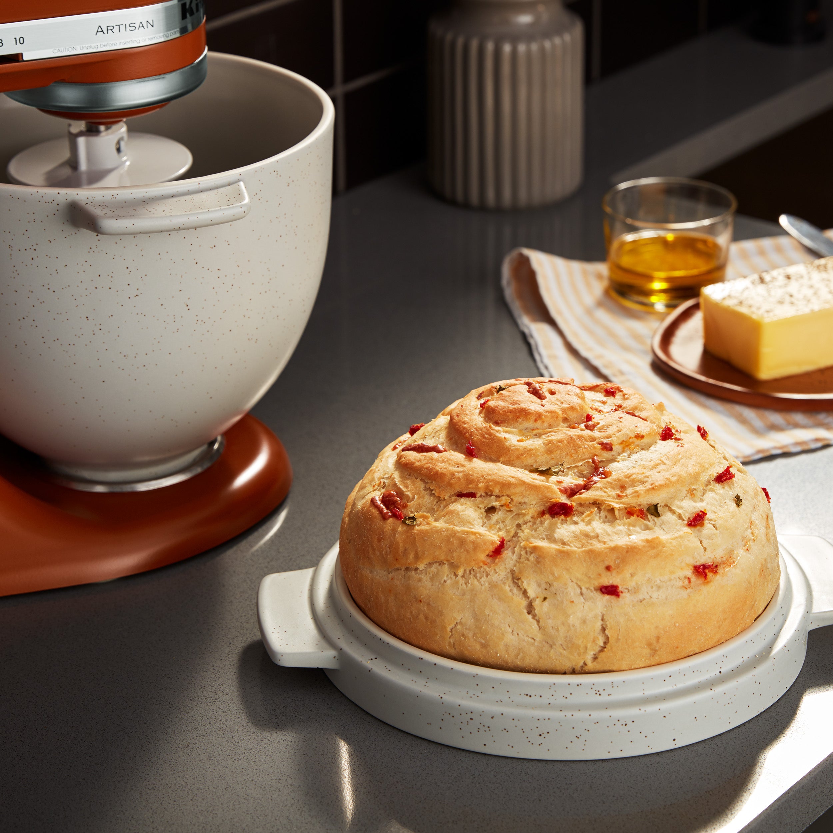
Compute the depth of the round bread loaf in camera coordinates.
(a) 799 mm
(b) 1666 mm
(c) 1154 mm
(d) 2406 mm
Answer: (a)
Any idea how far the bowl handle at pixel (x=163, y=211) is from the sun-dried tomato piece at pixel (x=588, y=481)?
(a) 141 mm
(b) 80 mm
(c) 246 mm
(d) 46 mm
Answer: (c)
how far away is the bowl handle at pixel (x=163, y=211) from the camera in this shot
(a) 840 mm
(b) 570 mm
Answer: (a)
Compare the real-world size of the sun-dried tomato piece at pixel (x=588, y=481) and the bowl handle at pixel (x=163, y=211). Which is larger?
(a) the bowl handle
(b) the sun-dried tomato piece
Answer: (a)
